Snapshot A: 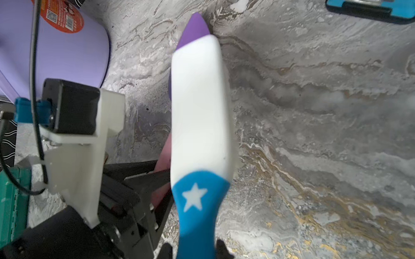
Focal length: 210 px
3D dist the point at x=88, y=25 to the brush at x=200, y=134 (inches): 13.9
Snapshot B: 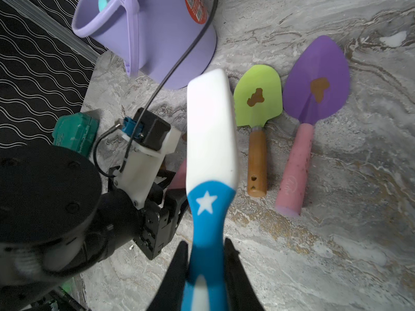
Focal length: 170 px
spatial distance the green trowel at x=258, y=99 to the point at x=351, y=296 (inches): 9.1
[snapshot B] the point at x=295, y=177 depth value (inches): 7.3
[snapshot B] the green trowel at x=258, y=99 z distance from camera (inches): 10.5
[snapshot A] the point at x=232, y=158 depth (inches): 4.0
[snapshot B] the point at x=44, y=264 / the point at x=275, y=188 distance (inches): 8.6
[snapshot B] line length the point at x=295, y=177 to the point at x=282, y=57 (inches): 7.2
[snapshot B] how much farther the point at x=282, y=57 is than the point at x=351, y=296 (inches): 4.0
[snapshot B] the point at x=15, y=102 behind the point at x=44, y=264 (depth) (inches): 17.3
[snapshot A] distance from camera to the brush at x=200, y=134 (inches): 4.3
